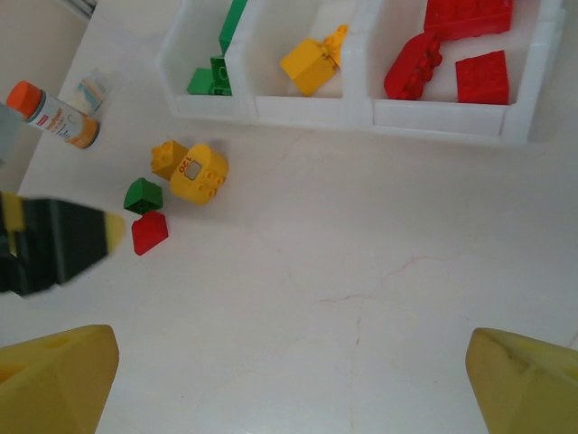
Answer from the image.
Q: What translation, sideways and vertical only, points the jaws at the white tray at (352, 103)?
A: 0.048 m to the right / 0.026 m up
Q: find the forward offset of the yellow lego at (197, 180) from the fingertips along the gripper's axis
A: 0.275 m
Q: Is the small green brick at (143, 198) to the gripper's left or to its right?
A: left
Q: How much does the wrist need to advance for the fingertips to be even with the white tray?
A: 0.222 m
Q: Looking down from my wrist, is the yellow lego at (197, 180) off to my left? Answer yes or no.
A: yes
